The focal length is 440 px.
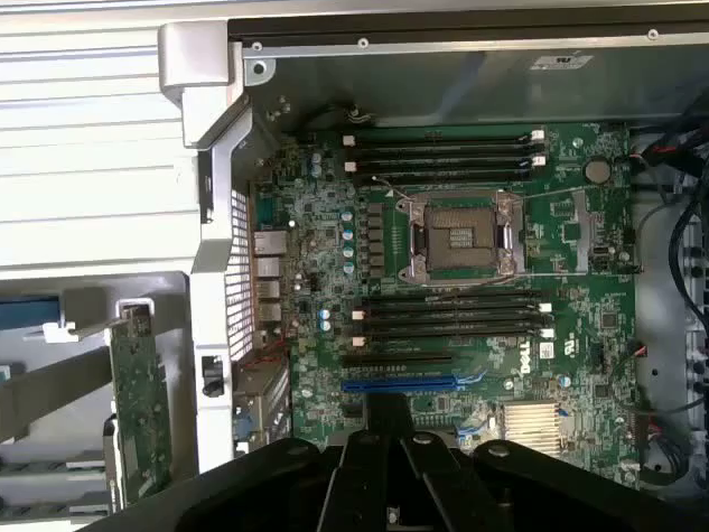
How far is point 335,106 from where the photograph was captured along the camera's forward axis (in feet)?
1.008

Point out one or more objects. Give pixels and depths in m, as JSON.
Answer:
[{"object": "card", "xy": [141, 411], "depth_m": 0.323}, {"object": "motherboard", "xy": [577, 367], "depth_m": 0.359}]

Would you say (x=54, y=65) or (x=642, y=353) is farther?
(x=54, y=65)

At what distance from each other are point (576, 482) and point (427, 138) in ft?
1.000

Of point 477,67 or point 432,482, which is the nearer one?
point 432,482

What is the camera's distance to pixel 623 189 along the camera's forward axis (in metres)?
0.358

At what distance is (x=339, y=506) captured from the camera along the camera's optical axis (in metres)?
0.077

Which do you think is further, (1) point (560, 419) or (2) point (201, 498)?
(1) point (560, 419)

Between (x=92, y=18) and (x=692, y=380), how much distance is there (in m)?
0.594

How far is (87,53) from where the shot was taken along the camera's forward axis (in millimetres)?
382

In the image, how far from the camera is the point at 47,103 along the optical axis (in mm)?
382

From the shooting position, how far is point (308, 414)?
36.0cm

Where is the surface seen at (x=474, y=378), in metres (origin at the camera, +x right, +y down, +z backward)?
(0.097, 0.090, -0.355)

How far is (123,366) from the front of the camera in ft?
0.995

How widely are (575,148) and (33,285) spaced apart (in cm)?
45.6

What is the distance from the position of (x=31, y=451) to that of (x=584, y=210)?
505 millimetres

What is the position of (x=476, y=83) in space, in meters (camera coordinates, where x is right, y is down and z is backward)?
(0.075, -0.112, -0.270)

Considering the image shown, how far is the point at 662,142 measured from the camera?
1.174 ft
